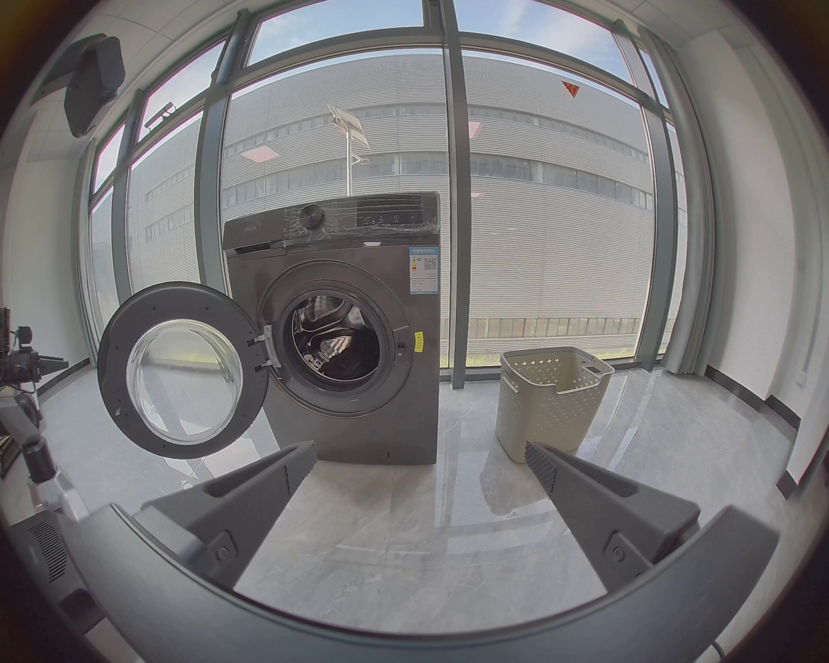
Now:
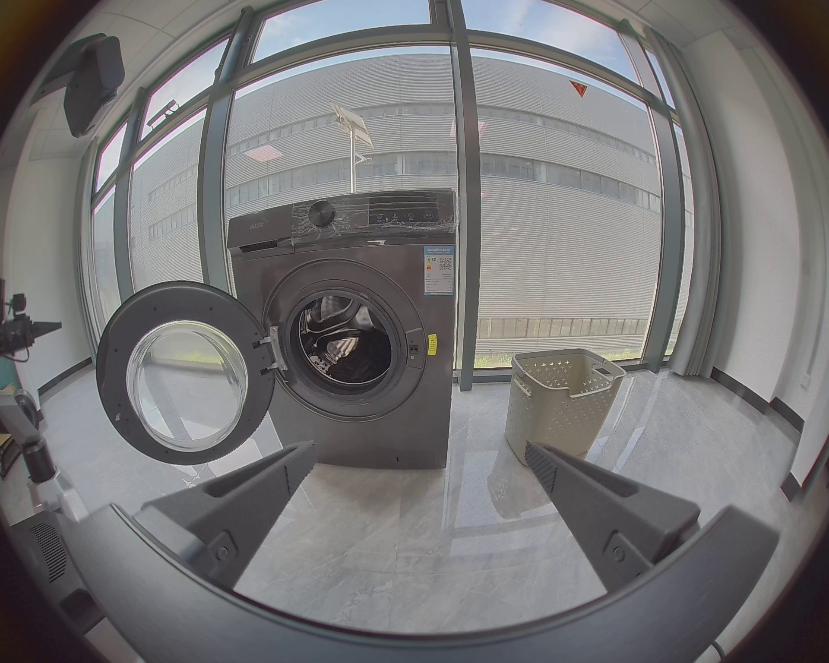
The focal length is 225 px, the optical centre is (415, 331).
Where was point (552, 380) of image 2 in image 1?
[542, 377]
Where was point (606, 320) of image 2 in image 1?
[603, 320]
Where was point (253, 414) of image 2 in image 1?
[247, 410]
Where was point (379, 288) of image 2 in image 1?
[367, 287]
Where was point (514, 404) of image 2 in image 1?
[504, 401]
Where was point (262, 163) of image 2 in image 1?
[259, 163]
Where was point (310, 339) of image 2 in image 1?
[304, 338]
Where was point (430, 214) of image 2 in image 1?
[414, 216]
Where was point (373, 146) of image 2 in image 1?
[370, 147]
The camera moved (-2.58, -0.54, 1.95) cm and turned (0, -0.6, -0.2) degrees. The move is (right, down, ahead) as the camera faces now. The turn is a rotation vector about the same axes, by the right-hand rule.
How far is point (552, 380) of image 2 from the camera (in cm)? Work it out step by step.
Same point in image 1: (542, 377)
Lens distortion: too large to triangulate
Depth ≈ 80.9 cm
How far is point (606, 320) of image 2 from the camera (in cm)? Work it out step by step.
Same point in image 1: (603, 320)
Lens distortion: too large to triangulate
Depth ≈ 113.7 cm
